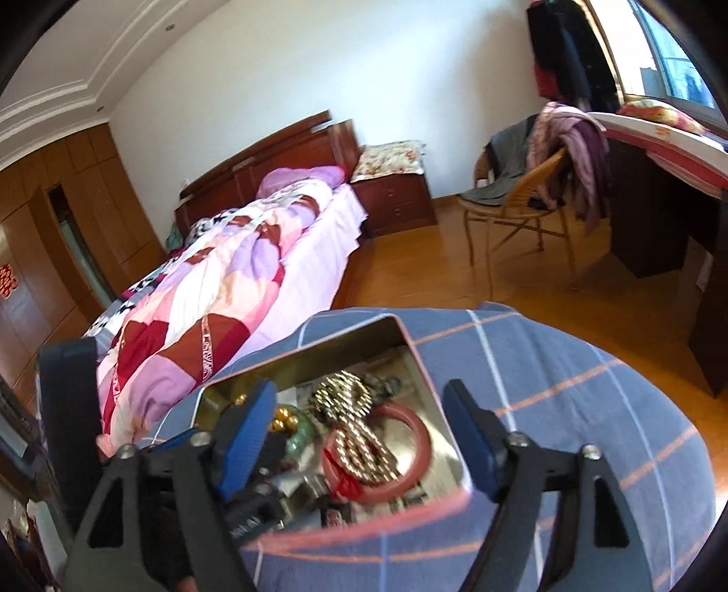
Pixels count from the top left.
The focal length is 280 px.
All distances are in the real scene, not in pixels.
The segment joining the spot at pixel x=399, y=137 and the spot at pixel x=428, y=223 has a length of 0.75 m.
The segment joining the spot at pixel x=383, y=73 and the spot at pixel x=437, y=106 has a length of 0.50 m.
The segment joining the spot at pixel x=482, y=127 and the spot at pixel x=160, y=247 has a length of 3.77 m.
